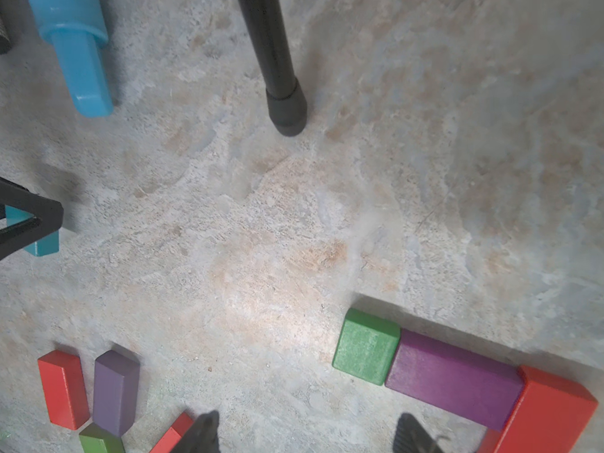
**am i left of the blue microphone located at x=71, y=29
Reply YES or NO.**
NO

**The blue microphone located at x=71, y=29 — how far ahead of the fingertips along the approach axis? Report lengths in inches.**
5 in

